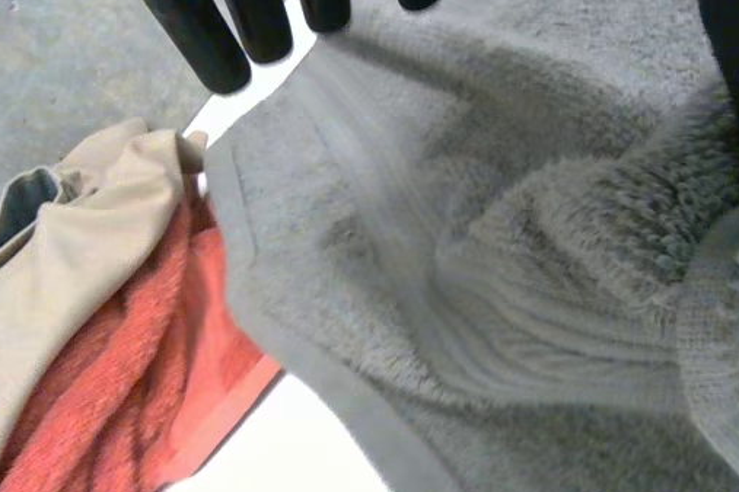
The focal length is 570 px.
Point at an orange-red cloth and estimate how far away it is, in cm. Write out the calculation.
Location: (152, 383)
Edges: (64, 347), (204, 459)
Size in the image = √((204 - 64)² + (459 - 347)²) = 179 px
Actual size ≈ 7.2 cm
Depth = focal length · actual size / size in the image = 570 · 7.2 / 179 = 22.9 cm
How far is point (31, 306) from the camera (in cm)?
23.2
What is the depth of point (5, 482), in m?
0.198
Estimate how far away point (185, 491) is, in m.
0.215
